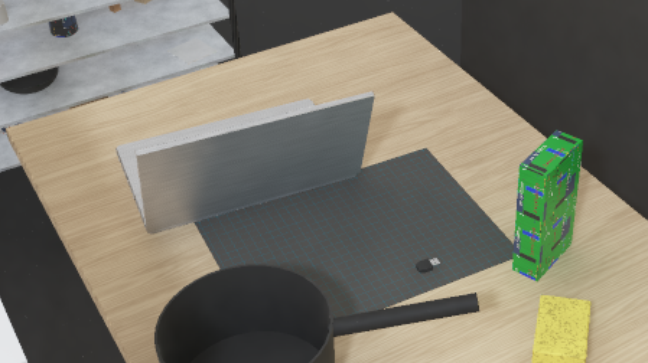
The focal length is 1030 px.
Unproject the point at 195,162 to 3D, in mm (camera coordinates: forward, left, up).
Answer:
(1390, 168, 26)

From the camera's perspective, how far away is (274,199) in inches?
60.98

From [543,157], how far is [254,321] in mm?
420

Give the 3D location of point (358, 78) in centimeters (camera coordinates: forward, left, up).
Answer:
(180.0, -6.0, 17.9)

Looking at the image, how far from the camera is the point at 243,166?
1.441 m

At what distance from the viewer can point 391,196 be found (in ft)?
5.050

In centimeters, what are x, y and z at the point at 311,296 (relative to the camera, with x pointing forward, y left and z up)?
(125.7, 1.5, -13.8)

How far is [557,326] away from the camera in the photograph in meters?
1.260

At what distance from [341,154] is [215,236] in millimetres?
213

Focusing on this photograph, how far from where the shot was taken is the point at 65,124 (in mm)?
1738

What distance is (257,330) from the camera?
4.388ft

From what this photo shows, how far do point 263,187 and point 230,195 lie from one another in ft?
0.162

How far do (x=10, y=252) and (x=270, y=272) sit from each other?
1.705m

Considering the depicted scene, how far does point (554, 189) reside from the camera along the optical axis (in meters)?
1.302

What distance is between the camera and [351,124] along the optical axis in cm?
145.0

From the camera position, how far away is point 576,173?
1343 millimetres
